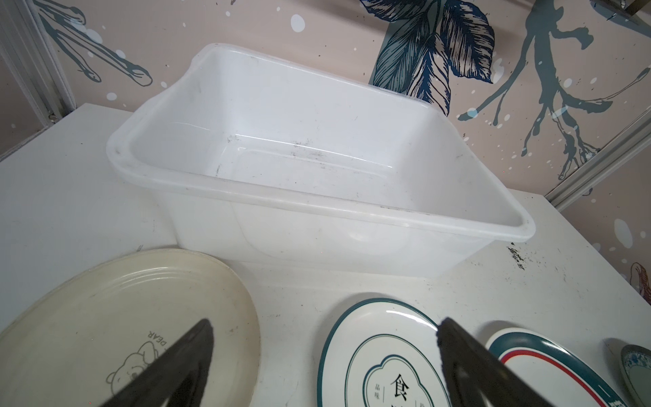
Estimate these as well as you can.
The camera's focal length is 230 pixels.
Which is the closer of the white plate at pixel 86,338 and the blue-green patterned plate at pixel 548,368 to the gripper's fingertips?
Answer: white plate
Tell me whether the white plastic bin at pixel 295,166 has to head closer to the camera or farther from the camera to reach the white plate at pixel 86,338.
Answer: closer
Which way do you shift the gripper sideways to narrow the gap between it and the white plastic bin at pixel 295,166?
Answer: left
In the picture, does the path from the white plastic bin at pixel 295,166 to the white plate at pixel 86,338 go down or up?
Answer: down
